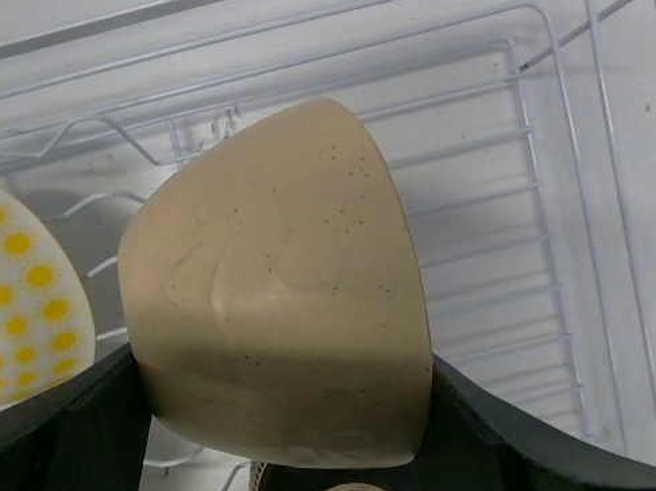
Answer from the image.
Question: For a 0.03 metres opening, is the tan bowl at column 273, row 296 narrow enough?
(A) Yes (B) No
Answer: (B)

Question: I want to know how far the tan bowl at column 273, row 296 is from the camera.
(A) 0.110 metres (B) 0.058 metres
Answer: (A)

